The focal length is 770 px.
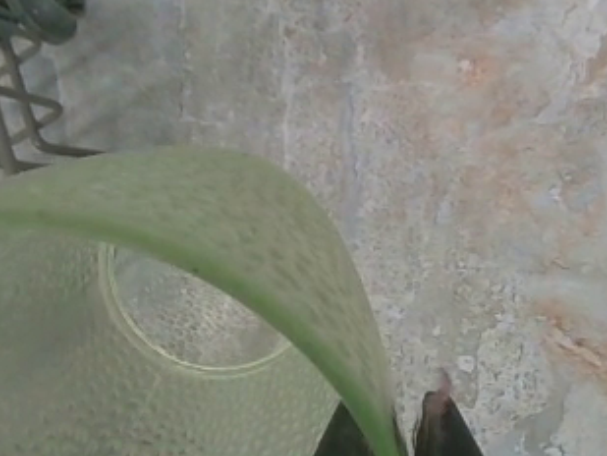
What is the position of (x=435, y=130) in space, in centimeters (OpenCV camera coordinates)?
(4.9, -3.6, 28.0)

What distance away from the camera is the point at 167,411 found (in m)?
0.14

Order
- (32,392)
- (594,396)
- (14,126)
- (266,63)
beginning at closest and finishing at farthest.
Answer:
(32,392)
(594,396)
(266,63)
(14,126)

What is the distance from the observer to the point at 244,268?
75 mm

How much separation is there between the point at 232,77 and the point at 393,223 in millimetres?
92

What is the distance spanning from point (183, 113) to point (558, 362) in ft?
0.58

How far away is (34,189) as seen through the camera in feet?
0.26

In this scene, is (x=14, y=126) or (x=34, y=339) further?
(x=14, y=126)

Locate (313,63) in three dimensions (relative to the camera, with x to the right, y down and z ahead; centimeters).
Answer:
(0.4, -6.5, 30.2)

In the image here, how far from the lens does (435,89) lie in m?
0.28

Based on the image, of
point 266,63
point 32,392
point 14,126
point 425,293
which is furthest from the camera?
point 14,126

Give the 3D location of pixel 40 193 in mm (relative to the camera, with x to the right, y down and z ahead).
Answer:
(-26, -4, 78)

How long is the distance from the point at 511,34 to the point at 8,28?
0.603 feet

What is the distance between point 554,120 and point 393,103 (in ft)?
0.20

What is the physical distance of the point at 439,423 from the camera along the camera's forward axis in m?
0.08

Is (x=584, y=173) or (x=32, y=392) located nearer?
(x=32, y=392)

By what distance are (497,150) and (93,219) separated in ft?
0.71

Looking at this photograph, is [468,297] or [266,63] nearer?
[468,297]

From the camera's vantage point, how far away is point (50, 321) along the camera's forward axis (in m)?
0.13

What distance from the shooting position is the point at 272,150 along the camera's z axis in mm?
306

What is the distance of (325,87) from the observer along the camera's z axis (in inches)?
11.77

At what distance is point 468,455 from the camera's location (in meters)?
0.08
